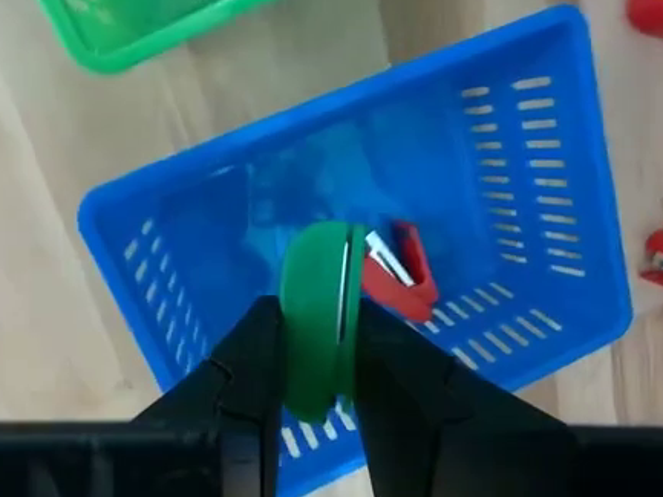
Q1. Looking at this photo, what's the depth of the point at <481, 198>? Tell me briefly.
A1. That's 21.4 centimeters.

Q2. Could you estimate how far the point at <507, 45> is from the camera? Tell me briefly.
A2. 14.7 centimeters, roughly.

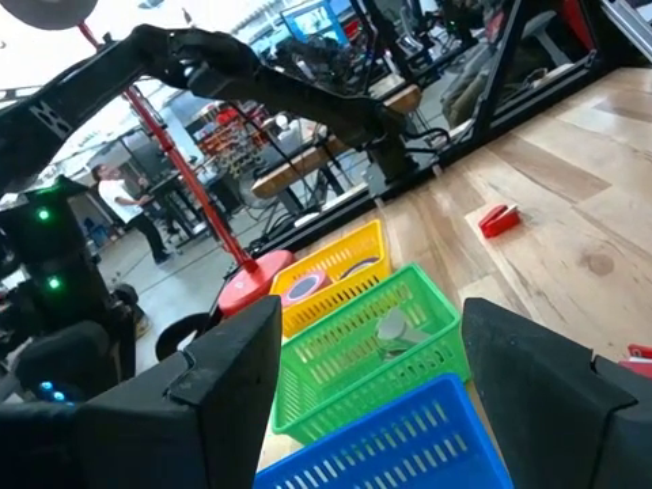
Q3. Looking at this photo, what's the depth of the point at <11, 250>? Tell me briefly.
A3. That's 38.1 centimeters.

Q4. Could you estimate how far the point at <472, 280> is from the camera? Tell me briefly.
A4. 41.7 centimeters, roughly.

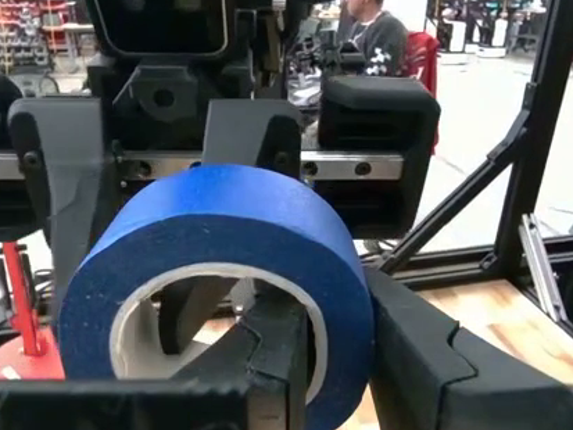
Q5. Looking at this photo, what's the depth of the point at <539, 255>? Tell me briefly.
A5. That's 64.2 centimeters.

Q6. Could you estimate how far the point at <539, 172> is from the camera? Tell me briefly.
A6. 61.7 centimeters, roughly.

